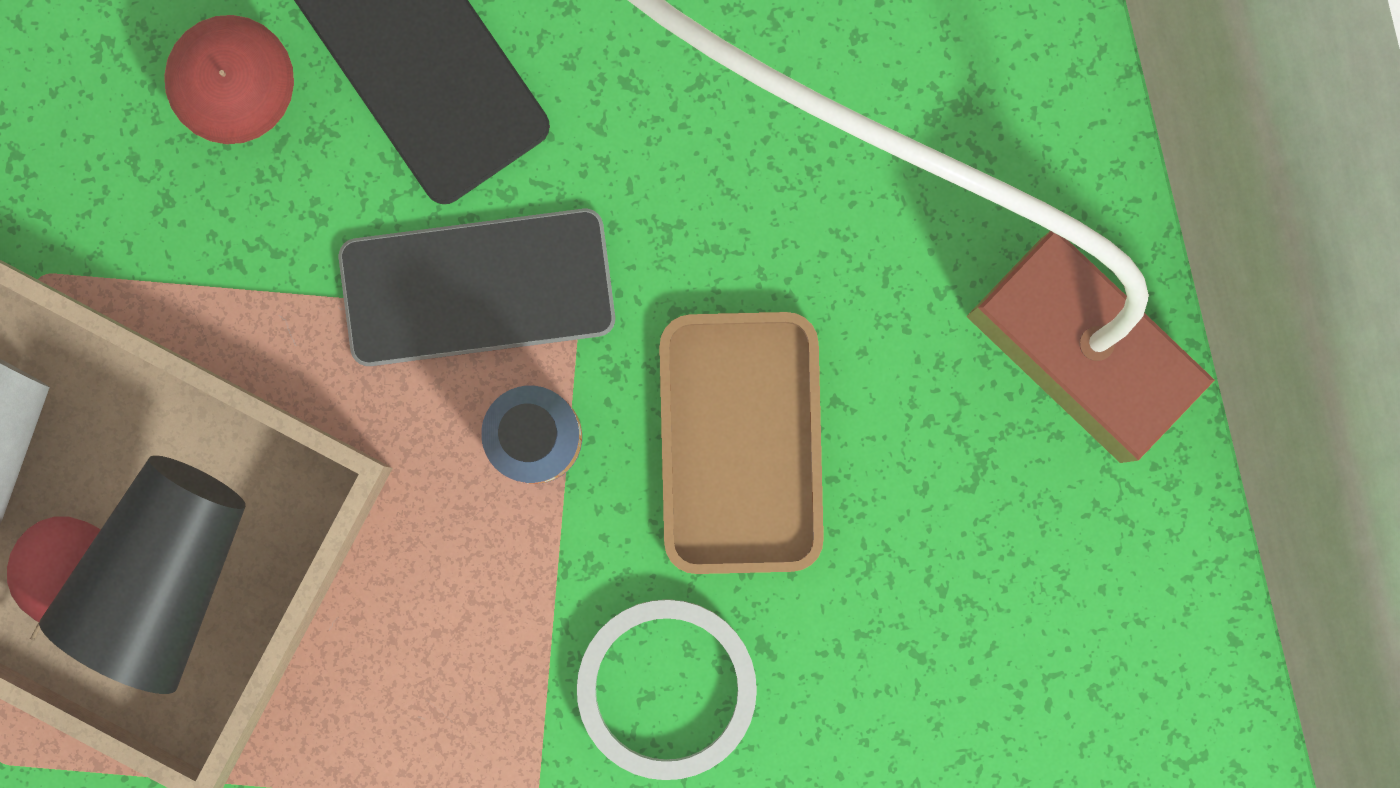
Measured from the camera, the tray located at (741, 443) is 2.6 m away.
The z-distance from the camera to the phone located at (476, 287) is 2.6 m.
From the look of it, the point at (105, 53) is 2.6 m from the camera.
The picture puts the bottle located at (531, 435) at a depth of 2.5 m.
